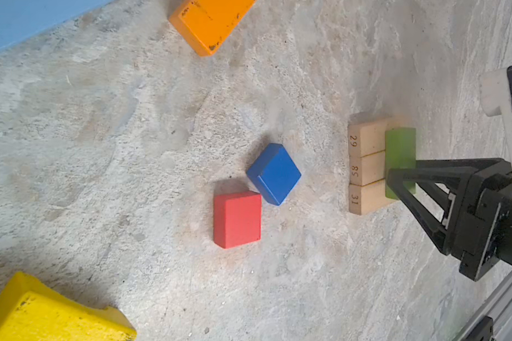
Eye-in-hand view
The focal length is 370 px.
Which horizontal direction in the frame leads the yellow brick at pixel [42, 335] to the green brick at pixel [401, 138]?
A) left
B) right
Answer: B
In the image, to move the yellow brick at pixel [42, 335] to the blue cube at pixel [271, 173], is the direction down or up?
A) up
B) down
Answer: A
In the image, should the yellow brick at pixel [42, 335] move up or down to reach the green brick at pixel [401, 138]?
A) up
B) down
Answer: A
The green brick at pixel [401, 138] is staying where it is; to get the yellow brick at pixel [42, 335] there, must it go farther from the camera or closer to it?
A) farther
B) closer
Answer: A
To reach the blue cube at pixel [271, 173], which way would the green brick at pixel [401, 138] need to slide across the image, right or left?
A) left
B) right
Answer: A
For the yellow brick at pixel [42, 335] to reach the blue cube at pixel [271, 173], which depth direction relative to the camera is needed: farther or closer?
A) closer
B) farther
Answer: B
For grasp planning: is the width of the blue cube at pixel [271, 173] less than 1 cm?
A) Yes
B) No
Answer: B
